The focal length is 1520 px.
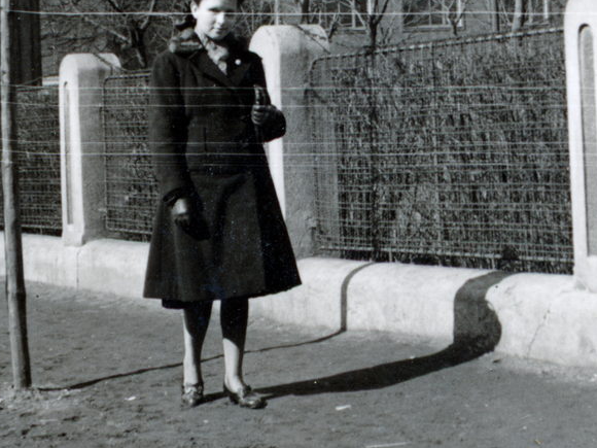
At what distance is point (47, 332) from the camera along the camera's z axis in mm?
10797

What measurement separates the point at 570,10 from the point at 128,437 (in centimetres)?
314

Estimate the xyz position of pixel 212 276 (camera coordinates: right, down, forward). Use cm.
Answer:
(-40, 25, 735)

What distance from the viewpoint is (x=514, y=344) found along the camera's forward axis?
829 cm

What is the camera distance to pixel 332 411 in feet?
24.0

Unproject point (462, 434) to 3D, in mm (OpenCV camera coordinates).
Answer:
(712, 905, 6611)

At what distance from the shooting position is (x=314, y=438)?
6.75 metres

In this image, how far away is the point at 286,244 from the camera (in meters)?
7.51

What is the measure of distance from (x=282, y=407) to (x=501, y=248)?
215cm

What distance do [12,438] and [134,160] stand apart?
6140mm

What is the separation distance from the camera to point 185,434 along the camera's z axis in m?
7.03

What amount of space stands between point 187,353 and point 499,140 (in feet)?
8.06

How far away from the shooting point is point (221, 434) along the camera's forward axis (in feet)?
22.9

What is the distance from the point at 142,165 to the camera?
13049 millimetres

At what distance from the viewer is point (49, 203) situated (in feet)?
50.0

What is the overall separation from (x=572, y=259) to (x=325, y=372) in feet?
4.97

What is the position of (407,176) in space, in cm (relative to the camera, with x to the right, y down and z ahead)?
(71, -31, 988)

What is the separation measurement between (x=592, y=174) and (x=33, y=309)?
224 inches
